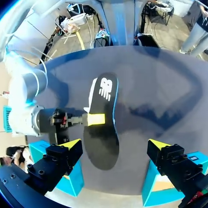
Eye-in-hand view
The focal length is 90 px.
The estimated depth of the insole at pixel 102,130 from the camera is 0.212 metres.
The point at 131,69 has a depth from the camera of 0.438 metres.
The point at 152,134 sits 0.385 metres from the camera.
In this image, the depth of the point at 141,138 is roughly 0.399 metres.
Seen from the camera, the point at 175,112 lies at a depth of 0.362 metres.
